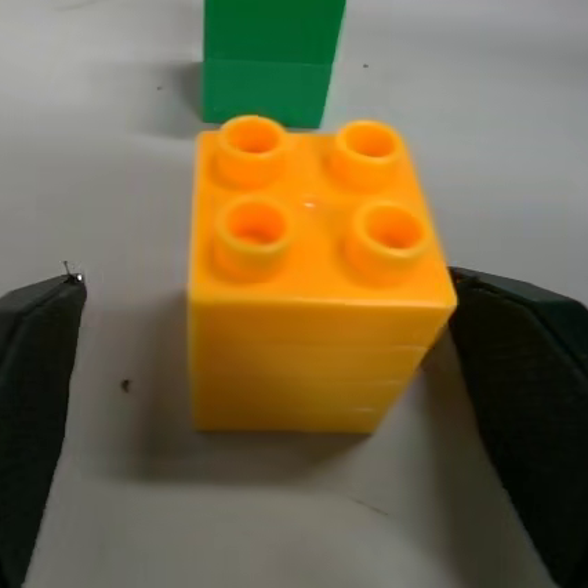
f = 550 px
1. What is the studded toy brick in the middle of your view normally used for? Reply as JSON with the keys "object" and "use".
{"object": "toy brick", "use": "stacking and joining with other bricks to build things"}
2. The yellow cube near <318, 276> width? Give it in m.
Approximately 0.032 m.
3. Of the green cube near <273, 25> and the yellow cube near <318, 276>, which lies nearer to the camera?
The yellow cube.
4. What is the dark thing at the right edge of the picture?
It is one of your black gripper fingers.
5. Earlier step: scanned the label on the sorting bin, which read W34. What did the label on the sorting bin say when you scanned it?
It said W34.
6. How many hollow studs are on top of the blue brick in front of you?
The brick with the studs is yellow-orange, not blue, and it has four of them.
